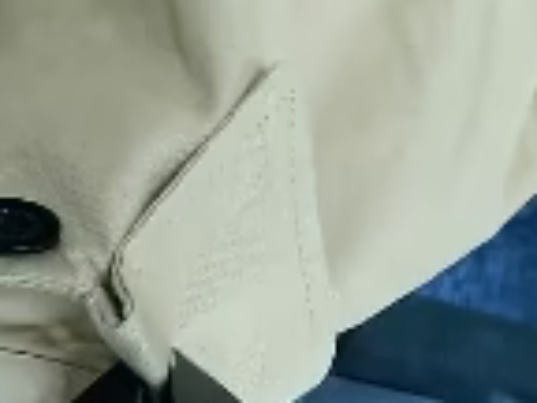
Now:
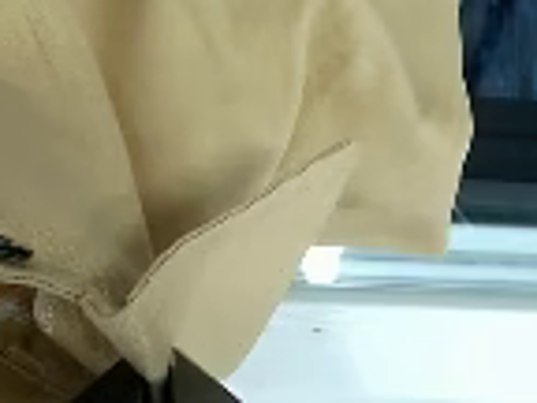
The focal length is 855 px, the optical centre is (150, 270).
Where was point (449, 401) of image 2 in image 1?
out of view
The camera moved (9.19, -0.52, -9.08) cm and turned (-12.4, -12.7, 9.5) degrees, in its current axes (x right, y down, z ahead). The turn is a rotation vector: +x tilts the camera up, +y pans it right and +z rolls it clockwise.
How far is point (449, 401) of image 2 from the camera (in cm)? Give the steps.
Same point in image 1: out of view, so can't triangulate
Depth ~ 52.1 cm
